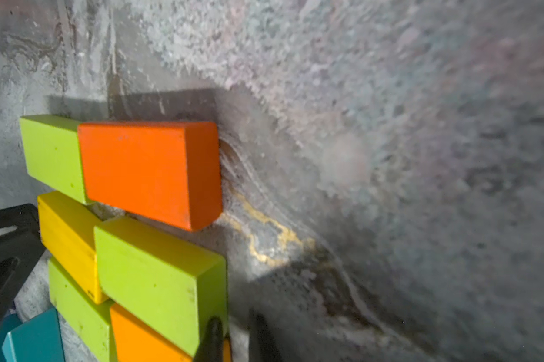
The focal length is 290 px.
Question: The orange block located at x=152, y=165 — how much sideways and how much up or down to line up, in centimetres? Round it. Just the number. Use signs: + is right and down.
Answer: -3, -5

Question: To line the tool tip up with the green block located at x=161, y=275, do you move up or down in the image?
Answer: up

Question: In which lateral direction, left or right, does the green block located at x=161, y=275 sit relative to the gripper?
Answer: left

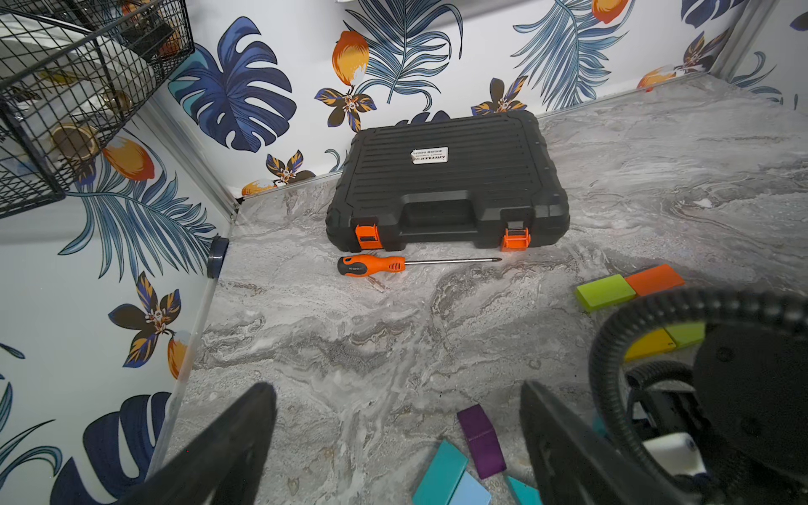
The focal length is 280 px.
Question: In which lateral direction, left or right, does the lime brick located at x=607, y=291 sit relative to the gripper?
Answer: right

